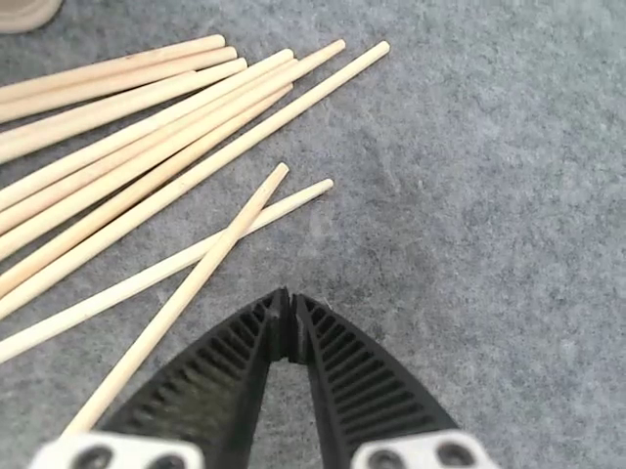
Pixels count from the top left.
1. does the camera sit more than 0.06 m from the surface at [336, 332]
[A] Yes [B] No
A
2. Could you tell me how far apart the surface at [284, 327] and the surface at [311, 160] really are?
[A] 0.029 m [B] 0.047 m [C] 0.018 m [D] 0.076 m
D
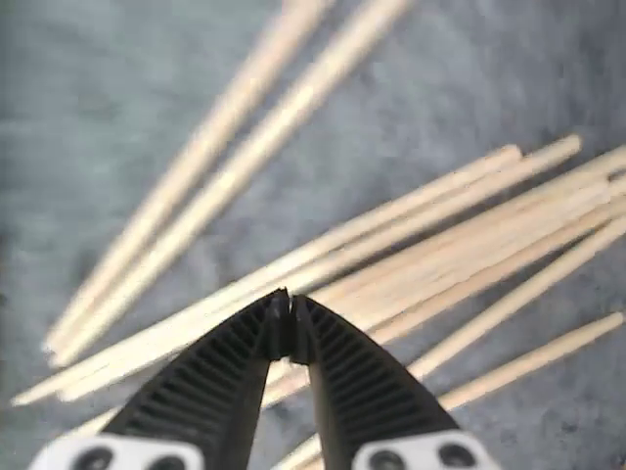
3. does the camera sit more than 0.1 m from the surface at [451, 412]
[A] No [B] Yes
B
4. Could you tell me how far apart the surface at [108, 181] and the surface at [40, 141] really are?
[A] 0.054 m [B] 0.025 m
B
